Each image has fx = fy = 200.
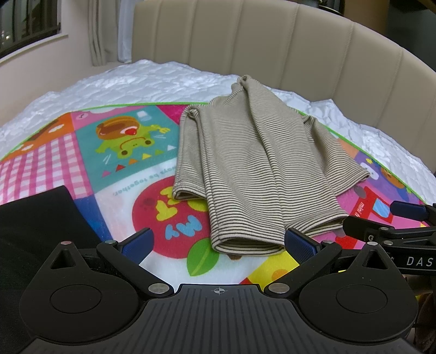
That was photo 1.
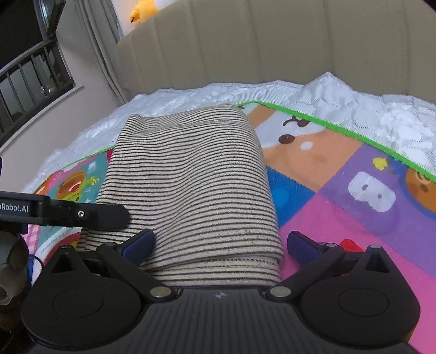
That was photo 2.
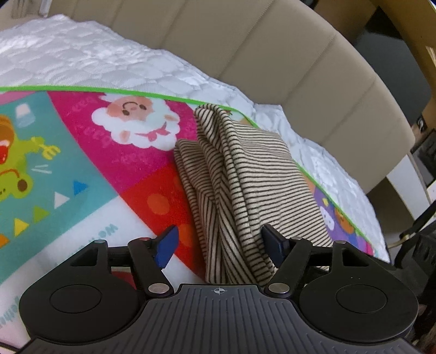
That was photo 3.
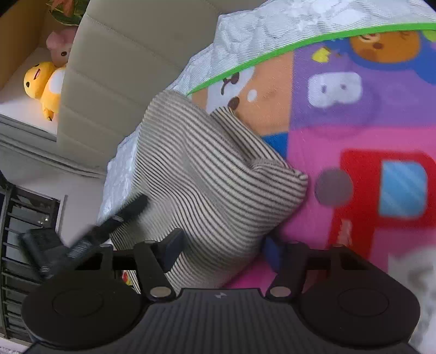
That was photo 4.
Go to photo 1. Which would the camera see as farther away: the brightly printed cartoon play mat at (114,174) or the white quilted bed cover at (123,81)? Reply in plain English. That would be the white quilted bed cover.
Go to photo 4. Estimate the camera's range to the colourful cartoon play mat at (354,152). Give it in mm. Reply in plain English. About 108mm from the camera.
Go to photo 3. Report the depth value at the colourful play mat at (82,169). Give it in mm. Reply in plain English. The colourful play mat at (82,169) sits about 159mm away.
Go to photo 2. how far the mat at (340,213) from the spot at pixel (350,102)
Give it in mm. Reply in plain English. The distance is about 248mm.
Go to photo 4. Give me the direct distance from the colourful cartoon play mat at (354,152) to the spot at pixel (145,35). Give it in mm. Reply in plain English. Around 478mm, point to point.
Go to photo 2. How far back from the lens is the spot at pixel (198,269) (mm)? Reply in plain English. It's about 102mm away.
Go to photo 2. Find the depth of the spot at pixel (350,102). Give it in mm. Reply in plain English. It's about 281mm away.
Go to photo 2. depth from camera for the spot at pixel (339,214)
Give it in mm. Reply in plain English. Its depth is about 147mm.
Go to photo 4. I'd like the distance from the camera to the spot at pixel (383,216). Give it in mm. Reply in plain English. 86mm, roughly.
